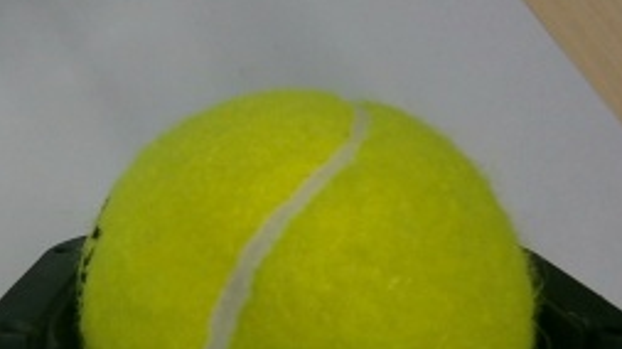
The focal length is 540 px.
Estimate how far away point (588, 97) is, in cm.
26.2
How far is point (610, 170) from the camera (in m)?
0.255
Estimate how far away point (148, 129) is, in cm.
23.8
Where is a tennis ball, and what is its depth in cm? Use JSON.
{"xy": [308, 296], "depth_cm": 5.6}
